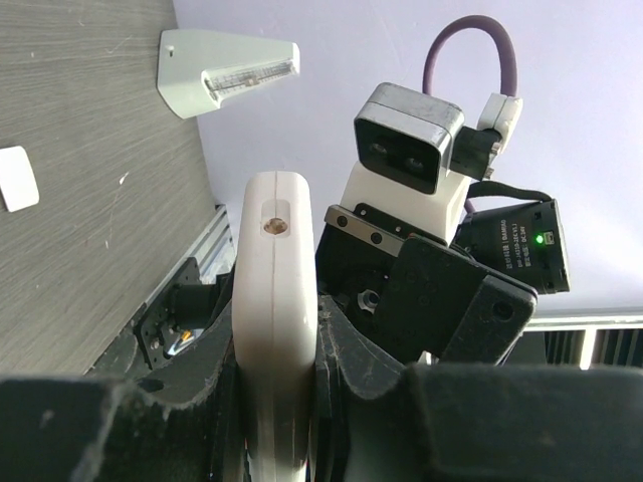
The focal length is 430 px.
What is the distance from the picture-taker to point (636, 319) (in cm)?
89.0

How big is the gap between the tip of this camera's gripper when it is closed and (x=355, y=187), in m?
0.097

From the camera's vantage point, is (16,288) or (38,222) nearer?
(16,288)

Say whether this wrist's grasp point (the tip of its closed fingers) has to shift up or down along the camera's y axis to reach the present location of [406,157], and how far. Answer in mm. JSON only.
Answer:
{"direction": "up", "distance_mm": 56}

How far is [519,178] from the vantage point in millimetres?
811

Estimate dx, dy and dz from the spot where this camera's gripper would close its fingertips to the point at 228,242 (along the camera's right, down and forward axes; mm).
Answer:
(-178, -15, 728)

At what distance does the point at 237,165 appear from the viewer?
824 millimetres

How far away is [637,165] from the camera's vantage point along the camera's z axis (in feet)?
2.595

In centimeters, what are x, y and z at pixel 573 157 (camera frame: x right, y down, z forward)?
(44.2, -14.8, 79.1)

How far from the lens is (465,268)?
7.69 inches

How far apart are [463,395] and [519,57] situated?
82.2 cm

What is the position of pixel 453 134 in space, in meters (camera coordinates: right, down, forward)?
(0.054, -0.044, 0.184)

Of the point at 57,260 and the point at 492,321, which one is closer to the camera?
the point at 492,321

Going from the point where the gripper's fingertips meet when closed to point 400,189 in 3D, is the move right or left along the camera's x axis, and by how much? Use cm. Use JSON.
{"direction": "right", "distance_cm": 5.2}

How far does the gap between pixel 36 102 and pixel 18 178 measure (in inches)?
2.99

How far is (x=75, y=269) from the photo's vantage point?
0.407 meters

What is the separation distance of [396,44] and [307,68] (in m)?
0.152

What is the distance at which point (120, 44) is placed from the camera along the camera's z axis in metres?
0.510

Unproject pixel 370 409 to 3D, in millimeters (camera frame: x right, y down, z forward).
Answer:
(6, 20, 51)

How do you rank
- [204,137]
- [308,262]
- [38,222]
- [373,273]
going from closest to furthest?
[308,262], [373,273], [38,222], [204,137]

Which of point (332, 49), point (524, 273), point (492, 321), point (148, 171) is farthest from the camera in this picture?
point (332, 49)

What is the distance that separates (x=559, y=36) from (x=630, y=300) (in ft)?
1.763

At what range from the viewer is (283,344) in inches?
3.19

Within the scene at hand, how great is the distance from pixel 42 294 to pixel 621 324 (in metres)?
1.002

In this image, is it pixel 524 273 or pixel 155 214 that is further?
pixel 155 214

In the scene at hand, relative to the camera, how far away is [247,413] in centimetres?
9.2

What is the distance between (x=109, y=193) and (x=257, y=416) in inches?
17.77
